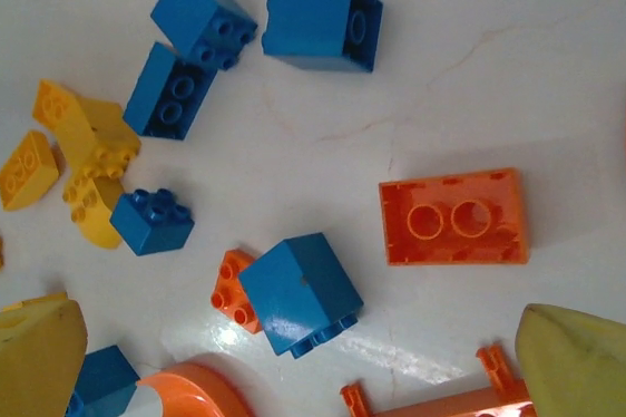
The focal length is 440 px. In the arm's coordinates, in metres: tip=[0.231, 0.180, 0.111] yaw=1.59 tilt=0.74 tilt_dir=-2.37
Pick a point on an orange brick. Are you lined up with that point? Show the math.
Orange brick: pixel (455, 217)
Spot straight below the gripper: (414, 268)
Error right in the image ≈ 0.014 m
Error up in the image ≈ 0.020 m
Image right, in the arm's axes = (cos(yaw), sin(yaw)) = (cos(1.59), sin(1.59)) = (-0.019, 1.000)
Image up, in the arm's axes = (-sin(yaw), cos(yaw)) = (-1.000, -0.019)
Move = error right * image right + error up * image up = 0.014 * (-0.019, 1.000) + 0.020 * (-1.000, -0.019) = (-0.020, 0.014) m
New position = tip + move = (0.231, 0.180) + (-0.020, 0.014) = (0.211, 0.194) m
Distance to move = sqrt((-0.020)^2 + 0.014^2) = 0.024 m
Lined up (within 0.02 m)? 0.024 >= 0.02, so no
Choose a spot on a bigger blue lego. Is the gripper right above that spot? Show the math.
Bigger blue lego: pixel (303, 298)
Spot straight below the gripper: (414, 268)
Error right in the image ≈ -0.042 m
Error up in the image ≈ -0.014 m
Image right, in the arm's axes = (cos(yaw), sin(yaw)) = (cos(1.59), sin(1.59)) = (-0.019, 1.000)
Image up, in the arm's axes = (-sin(yaw), cos(yaw)) = (-1.000, -0.019)
Move = error right * image right + error up * image up = -0.042 * (-0.019, 1.000) + (-0.014) * (-1.000, -0.019) = (0.015, -0.042) m
New position = tip + move = (0.231, 0.180) + (0.015, -0.042) = (0.246, 0.138) m
Distance to move = sqrt(0.015^2 + (-0.042)^2) = 0.045 m
Lined up (within 0.02 m)? 0.045 >= 0.02, so no
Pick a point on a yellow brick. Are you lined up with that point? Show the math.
Yellow brick: pixel (28, 173)
Spot straight below the gripper: (414, 268)
Error right in the image ≈ -0.285 m
Error up in the image ≈ 0.040 m
Image right, in the arm's axes = (cos(yaw), sin(yaw)) = (cos(1.59), sin(1.59)) = (-0.019, 1.000)
Image up, in the arm's axes = (-sin(yaw), cos(yaw)) = (-1.000, -0.019)
Move = error right * image right + error up * image up = -0.285 * (-0.019, 1.000) + 0.040 * (-1.000, -0.019) = (-0.035, -0.286) m
New position = tip + move = (0.231, 0.180) + (-0.035, -0.286) = (0.196, -0.106) m
Distance to move = sqrt((-0.035)^2 + (-0.286)^2) = 0.288 m
Lined up (within 0.02 m)? 0.288 >= 0.02, so no
